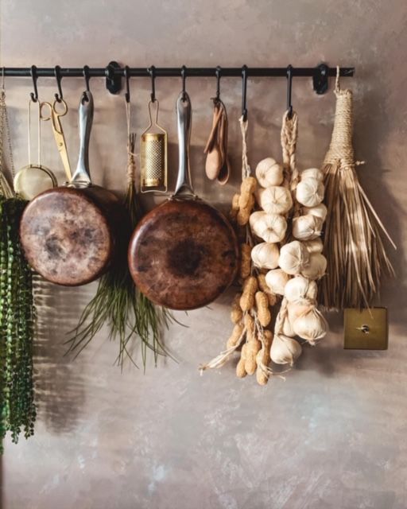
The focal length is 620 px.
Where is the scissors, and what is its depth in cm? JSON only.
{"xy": [58, 130], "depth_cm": 121.9}
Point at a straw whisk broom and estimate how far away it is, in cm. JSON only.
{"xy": [349, 223], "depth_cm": 118.1}
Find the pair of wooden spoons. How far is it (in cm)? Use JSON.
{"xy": [218, 146], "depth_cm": 118.7}
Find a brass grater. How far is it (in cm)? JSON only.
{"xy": [153, 156], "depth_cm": 118.9}
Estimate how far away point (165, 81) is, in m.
1.23
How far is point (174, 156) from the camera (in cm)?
123.7
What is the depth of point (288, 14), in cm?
121.9
